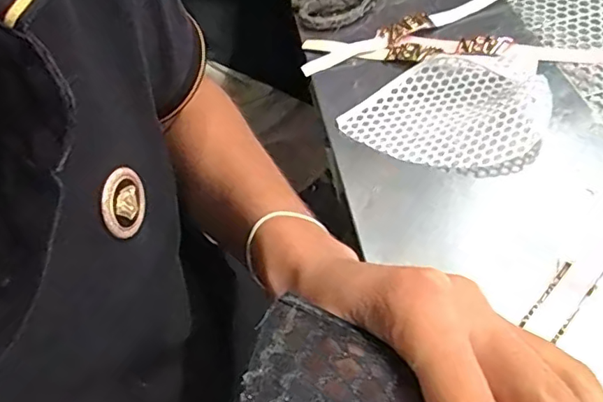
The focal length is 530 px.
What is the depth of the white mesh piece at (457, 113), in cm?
51.4
